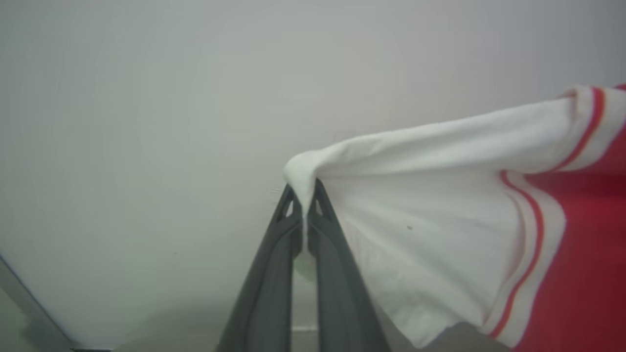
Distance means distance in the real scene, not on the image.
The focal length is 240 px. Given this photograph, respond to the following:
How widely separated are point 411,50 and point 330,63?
10.4 centimetres

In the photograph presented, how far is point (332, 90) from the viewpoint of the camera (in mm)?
309

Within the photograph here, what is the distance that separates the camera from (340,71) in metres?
0.300

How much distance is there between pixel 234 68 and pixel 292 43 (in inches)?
3.06

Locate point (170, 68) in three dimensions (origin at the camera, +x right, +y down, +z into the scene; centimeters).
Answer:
(-17.6, -12.5, 29.6)

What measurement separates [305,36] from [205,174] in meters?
0.231

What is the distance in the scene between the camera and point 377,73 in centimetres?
30.3

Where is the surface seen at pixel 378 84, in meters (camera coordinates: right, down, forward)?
(0.088, -0.108, 0.309)

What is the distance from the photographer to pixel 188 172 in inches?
13.52

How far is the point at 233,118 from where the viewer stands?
12.55 inches

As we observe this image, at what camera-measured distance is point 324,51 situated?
0.954 feet

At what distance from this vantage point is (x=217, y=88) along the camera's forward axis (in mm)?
307

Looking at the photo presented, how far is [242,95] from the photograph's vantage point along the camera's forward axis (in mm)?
310
